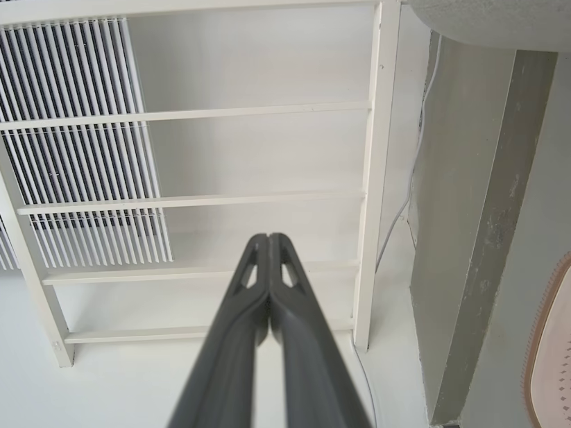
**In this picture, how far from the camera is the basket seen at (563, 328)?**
roughly 0.459 meters

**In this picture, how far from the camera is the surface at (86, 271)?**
roughly 0.923 meters

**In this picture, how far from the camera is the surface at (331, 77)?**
roughly 0.948 meters

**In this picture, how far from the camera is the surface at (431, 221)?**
roughly 0.908 meters

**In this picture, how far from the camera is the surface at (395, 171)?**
roughly 1.057 meters

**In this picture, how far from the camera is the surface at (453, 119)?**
roughly 0.777 meters

